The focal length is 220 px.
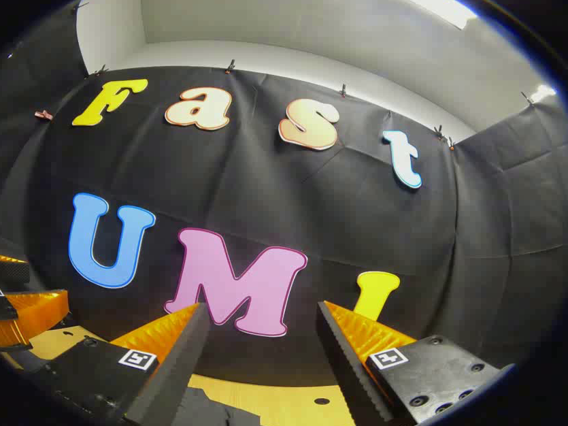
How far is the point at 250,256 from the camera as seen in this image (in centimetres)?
56.2

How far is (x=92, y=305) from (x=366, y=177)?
1084 mm

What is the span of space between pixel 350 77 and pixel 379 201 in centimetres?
228.2

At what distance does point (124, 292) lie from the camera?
0.472m

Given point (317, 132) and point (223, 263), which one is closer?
point (223, 263)

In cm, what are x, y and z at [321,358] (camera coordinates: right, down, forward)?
(13.8, 52.9, 54.8)

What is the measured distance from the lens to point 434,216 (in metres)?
0.745

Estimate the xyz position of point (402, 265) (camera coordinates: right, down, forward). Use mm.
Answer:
(409, 201, 649)

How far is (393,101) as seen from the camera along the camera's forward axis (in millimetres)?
2110

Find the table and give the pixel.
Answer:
(292,403)

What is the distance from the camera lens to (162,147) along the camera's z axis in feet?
2.001

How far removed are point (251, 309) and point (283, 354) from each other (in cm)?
21.4

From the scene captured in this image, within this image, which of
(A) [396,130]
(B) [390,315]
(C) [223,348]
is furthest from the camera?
(A) [396,130]

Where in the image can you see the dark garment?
(203, 420)

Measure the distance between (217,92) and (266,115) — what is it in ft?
0.786

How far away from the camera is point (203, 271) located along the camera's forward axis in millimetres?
526

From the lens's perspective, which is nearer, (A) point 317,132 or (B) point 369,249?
(B) point 369,249

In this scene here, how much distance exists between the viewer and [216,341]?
19.91 inches

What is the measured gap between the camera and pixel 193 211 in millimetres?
571
